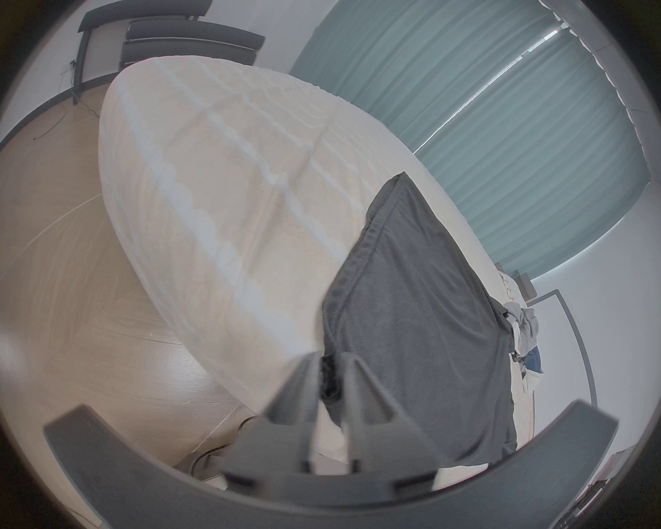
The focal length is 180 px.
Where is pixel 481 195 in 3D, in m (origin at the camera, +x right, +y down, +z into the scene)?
(1.313, -0.600, 1.194)

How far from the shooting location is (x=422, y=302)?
0.174 metres

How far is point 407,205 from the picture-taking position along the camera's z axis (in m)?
0.293

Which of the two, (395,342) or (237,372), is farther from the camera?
(395,342)

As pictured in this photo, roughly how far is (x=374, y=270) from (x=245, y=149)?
0.162 m

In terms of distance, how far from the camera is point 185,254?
0.091 metres

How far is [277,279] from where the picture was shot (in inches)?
4.25

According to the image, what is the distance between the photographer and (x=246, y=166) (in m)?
0.130

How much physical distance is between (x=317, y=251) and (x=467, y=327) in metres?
0.265

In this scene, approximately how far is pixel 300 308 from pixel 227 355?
0.057 meters

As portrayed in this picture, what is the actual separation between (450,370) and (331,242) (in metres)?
0.190

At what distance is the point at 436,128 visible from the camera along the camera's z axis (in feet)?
3.672

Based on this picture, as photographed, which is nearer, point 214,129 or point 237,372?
point 237,372

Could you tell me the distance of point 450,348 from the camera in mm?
179

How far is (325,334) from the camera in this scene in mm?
104

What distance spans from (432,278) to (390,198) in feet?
0.444

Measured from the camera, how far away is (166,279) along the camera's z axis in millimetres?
96

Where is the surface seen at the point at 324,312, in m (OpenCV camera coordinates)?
(-0.004, 0.030, 0.110)

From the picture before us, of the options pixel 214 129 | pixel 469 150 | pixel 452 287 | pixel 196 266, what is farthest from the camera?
pixel 469 150

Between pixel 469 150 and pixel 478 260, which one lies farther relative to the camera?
pixel 469 150

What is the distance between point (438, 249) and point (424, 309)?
0.160 meters

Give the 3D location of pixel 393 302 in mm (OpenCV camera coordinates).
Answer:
(55, 32, 148)

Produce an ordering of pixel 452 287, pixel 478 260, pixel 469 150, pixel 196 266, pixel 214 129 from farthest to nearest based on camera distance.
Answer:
pixel 469 150 → pixel 478 260 → pixel 452 287 → pixel 214 129 → pixel 196 266
